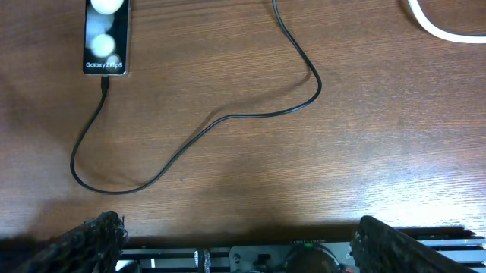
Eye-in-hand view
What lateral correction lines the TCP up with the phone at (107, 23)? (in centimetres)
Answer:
left: 20.1
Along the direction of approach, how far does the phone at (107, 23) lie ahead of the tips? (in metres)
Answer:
0.327
